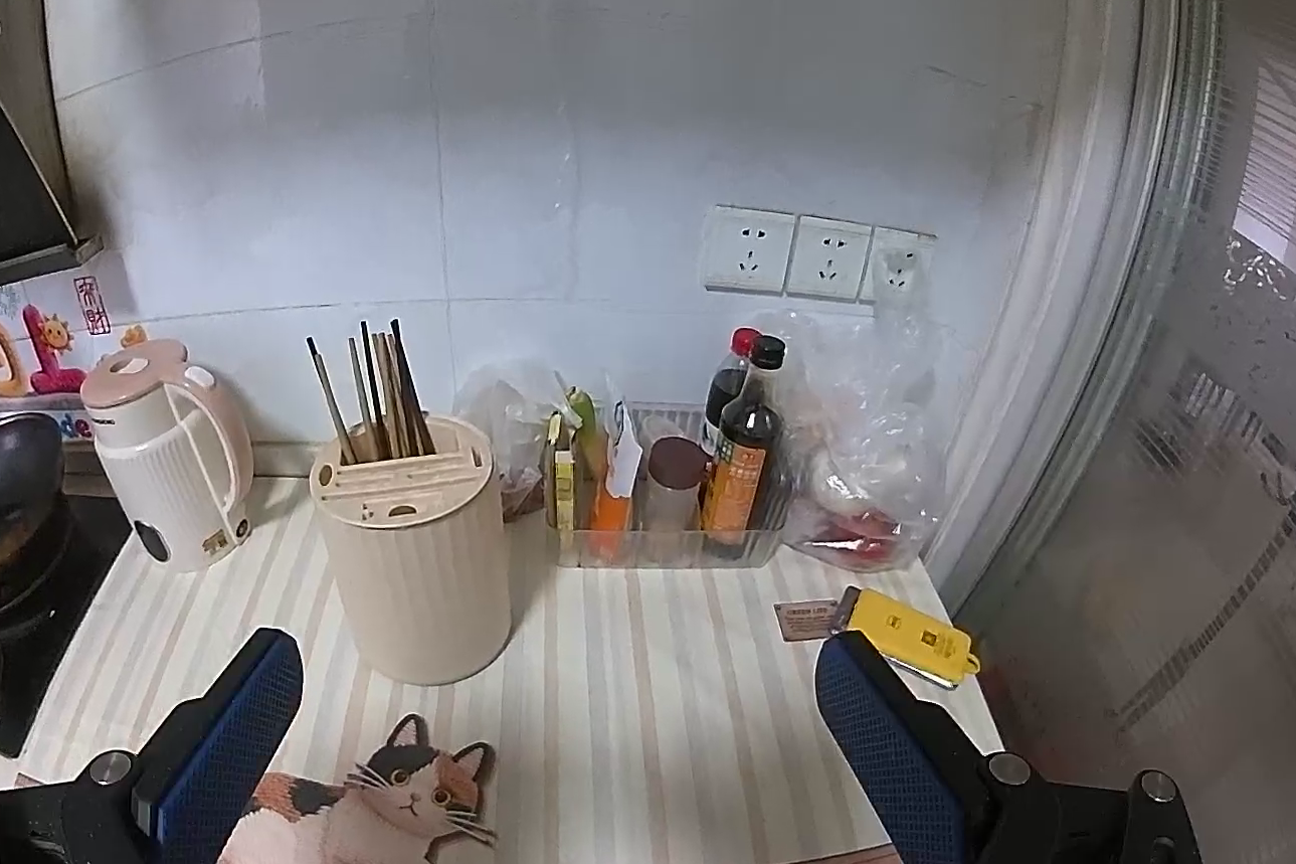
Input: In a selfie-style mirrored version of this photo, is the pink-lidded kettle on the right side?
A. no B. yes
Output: B
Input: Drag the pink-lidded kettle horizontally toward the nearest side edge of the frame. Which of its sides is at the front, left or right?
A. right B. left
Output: B
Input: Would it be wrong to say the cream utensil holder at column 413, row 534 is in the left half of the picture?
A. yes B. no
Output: B
